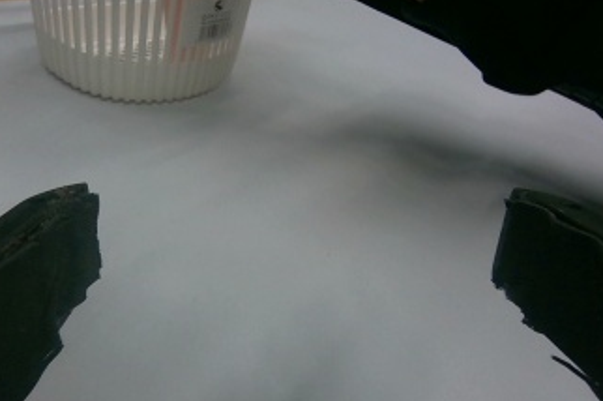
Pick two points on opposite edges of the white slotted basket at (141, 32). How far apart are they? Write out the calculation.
True size: about 13.6 cm
Edges: (36, 30), (242, 30)
Size in pixels = 242 - 36 = 206 px
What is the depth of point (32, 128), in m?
0.234
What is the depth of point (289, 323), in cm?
17.8
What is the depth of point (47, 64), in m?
0.275
